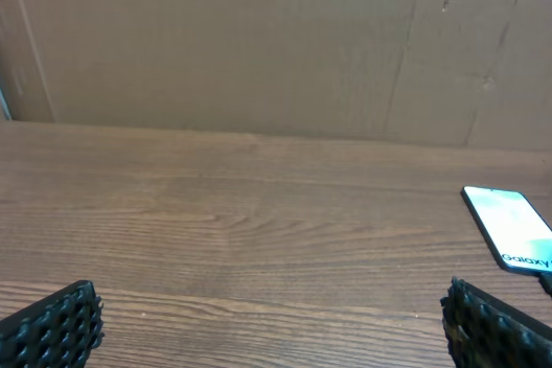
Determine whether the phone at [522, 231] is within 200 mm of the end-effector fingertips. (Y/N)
N.
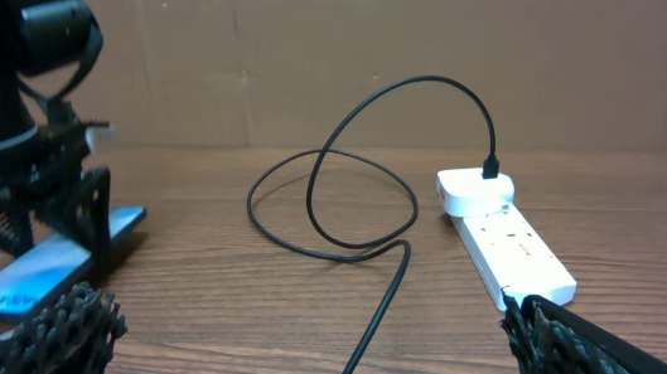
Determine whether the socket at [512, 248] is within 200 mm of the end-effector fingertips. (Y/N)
N.
